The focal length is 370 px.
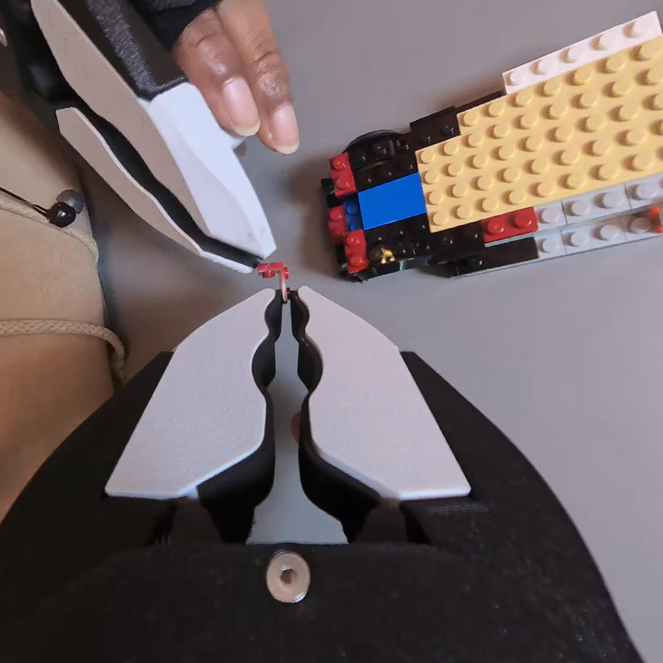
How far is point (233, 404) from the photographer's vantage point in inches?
3.12

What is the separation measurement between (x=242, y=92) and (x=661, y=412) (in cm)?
16.6

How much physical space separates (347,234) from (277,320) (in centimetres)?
5.1

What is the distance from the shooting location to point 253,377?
87mm

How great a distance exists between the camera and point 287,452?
18.2 cm

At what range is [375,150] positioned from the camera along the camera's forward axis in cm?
14.2

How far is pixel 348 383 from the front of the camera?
0.288ft

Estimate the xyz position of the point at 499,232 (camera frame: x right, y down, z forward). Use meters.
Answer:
(0.055, -0.034, 0.132)

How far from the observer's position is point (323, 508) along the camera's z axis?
0.254ft

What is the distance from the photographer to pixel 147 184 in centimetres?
12.4

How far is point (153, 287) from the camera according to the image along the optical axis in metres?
0.21

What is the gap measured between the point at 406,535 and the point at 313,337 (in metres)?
0.05

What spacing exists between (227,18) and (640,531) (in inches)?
8.00

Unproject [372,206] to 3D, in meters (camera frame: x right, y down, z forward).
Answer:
(0.015, -0.050, 0.148)

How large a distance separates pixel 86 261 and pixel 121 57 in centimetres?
15.7

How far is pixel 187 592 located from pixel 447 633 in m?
0.03

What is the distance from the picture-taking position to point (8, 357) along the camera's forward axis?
0.16m

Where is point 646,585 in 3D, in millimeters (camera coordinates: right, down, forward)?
(99, 81, 137)
